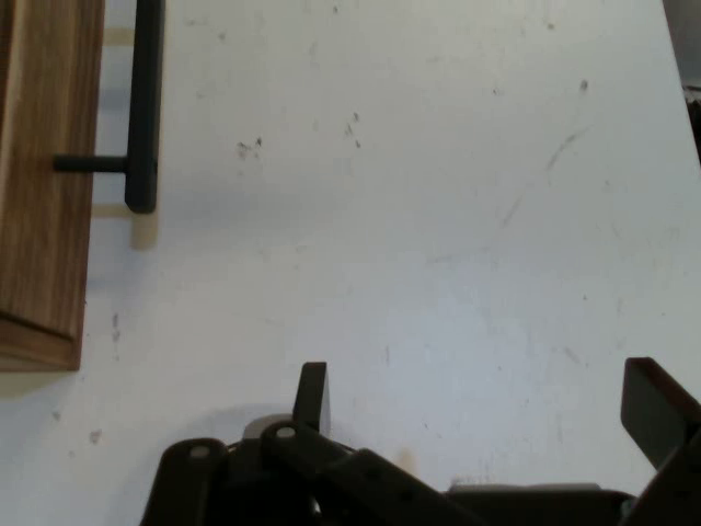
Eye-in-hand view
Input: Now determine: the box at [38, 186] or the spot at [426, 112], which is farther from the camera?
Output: spot at [426, 112]
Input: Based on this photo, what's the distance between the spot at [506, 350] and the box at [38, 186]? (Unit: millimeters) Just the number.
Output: 293
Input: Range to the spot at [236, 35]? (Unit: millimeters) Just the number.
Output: 479
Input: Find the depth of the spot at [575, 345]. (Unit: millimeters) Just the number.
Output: 428
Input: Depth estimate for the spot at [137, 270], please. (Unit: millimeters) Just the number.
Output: 437
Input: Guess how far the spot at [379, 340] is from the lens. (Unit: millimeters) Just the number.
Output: 428
